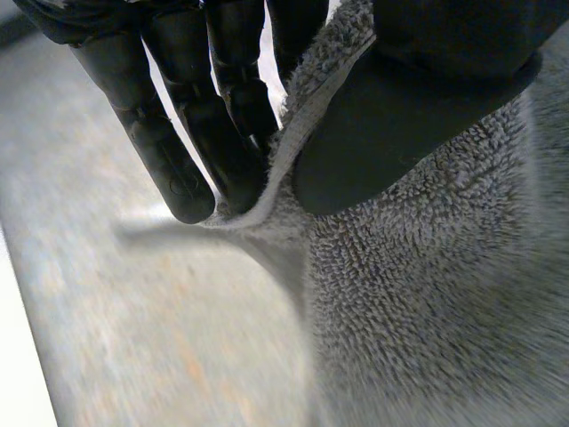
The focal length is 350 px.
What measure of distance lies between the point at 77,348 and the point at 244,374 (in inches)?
12.19

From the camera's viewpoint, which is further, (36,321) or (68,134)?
(68,134)

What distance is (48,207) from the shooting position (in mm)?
770

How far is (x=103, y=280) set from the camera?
0.667 m

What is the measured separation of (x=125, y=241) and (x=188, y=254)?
0.144m

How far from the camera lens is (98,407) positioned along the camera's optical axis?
56.1cm

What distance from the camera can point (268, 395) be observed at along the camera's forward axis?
1.737 ft

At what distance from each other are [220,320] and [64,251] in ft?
1.236

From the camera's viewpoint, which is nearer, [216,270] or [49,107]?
[216,270]

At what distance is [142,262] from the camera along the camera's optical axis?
0.672 meters

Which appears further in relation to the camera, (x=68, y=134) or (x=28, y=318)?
(x=68, y=134)

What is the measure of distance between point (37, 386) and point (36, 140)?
60.0 cm

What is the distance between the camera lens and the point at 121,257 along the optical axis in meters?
0.684

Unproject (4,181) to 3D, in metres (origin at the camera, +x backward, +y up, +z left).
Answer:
(-0.827, 0.085, 0.671)

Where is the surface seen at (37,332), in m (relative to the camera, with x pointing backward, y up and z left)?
(-0.632, -0.212, 0.452)

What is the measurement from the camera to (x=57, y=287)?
0.672 m

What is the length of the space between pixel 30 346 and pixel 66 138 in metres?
0.498

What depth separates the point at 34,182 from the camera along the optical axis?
811 mm

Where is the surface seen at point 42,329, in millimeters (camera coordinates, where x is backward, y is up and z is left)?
(-634, -208, 446)

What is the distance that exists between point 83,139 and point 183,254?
1.433ft

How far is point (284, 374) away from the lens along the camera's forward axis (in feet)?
1.768
